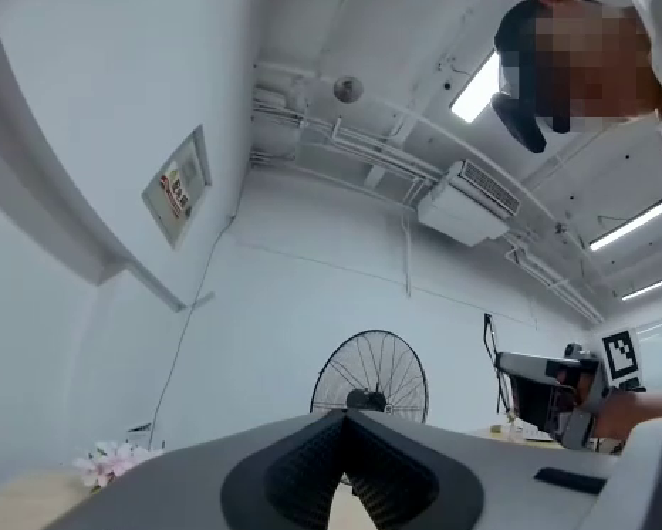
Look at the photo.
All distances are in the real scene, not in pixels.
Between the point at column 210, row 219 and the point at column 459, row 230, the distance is 2.5 metres.
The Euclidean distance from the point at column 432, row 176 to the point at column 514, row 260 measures 1.7 metres.
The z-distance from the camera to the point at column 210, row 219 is 1.5 metres.
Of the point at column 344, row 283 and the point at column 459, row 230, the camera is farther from the point at column 459, row 230.
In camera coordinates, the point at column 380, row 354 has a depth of 1.0 metres.
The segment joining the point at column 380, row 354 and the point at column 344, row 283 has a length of 0.9 metres.
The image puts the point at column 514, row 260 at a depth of 2.4 metres.
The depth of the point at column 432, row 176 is 2.1 metres.
